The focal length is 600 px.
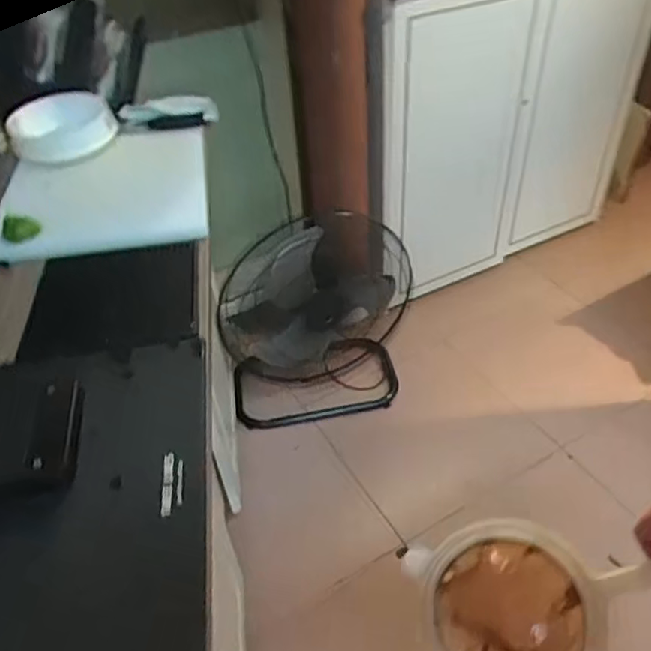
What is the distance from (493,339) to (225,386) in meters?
0.800

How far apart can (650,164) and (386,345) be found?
130.0cm

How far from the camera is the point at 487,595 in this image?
480 mm

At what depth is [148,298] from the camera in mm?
918

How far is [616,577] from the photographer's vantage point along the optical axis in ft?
1.539

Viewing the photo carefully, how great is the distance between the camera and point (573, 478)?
147.3cm

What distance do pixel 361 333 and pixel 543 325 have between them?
1.846ft

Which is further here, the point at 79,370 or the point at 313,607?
the point at 313,607

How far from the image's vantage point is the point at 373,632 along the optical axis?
1.222 m

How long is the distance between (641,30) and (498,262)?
769mm

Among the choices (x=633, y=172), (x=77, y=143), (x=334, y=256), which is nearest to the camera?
(x=77, y=143)

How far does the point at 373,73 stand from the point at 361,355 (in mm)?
913

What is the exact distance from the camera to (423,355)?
174.9cm

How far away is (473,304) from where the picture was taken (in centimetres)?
189.0

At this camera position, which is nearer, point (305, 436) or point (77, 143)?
point (77, 143)

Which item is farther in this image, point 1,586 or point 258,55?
point 258,55

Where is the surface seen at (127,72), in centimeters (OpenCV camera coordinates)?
(-40.5, -51.8, 127.6)

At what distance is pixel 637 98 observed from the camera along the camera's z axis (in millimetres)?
1940

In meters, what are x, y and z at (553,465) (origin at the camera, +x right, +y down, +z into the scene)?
(0.577, 0.354, 1.485)

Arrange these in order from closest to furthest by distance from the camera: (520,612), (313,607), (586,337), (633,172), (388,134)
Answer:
1. (520,612)
2. (313,607)
3. (586,337)
4. (633,172)
5. (388,134)

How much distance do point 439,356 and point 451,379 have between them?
0.268 ft

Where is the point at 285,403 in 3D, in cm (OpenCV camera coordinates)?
(-10.9, 21.8, 166.5)

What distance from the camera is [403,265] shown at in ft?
4.778
